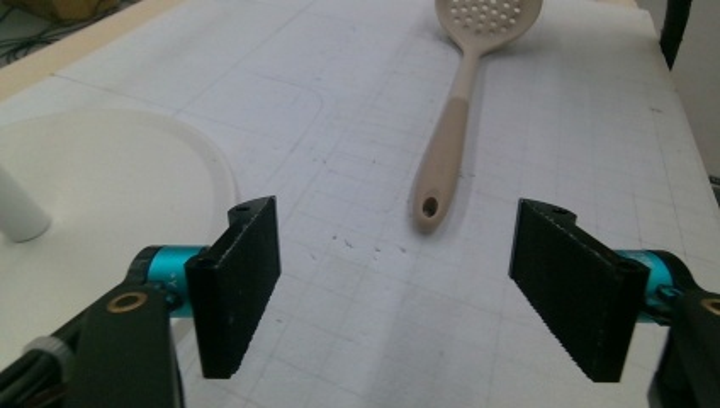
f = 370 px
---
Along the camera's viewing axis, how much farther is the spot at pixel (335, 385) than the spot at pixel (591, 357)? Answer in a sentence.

The spot at pixel (335, 385) is 85 millimeters farther back.

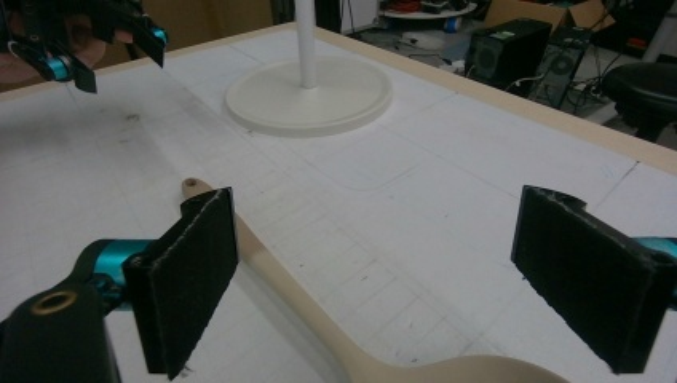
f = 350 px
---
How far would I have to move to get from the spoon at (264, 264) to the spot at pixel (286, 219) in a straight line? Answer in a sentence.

I get 45 millimeters.

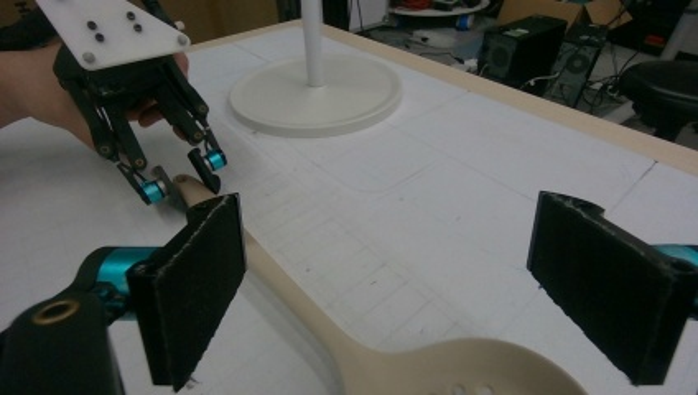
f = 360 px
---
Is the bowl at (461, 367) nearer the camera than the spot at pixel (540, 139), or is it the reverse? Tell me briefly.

The bowl at (461, 367).

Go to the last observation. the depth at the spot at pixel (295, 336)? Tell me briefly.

Somewhere near 204 millimeters.

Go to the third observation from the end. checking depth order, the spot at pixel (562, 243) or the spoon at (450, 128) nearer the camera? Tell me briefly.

The spot at pixel (562, 243), it seems.

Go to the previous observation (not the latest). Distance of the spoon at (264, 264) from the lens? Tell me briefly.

Maybe 242 millimeters.

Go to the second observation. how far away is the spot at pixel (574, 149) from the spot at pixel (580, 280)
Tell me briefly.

Roughly 321 millimeters in a straight line.

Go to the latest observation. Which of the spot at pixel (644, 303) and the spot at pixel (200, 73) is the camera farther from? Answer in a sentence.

That would be the spot at pixel (200, 73).

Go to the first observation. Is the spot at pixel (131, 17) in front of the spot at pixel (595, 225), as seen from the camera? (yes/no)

no

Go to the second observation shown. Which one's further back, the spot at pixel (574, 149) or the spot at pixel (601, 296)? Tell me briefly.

The spot at pixel (574, 149), by depth.

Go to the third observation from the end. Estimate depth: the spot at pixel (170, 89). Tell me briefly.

Roughly 299 millimeters.

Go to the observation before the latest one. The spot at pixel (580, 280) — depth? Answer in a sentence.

The camera is 76 millimeters from the spot at pixel (580, 280).

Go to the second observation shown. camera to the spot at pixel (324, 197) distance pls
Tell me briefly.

Estimated at 294 millimeters.

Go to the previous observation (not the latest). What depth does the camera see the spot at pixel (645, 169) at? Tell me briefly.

Estimated at 309 millimeters.

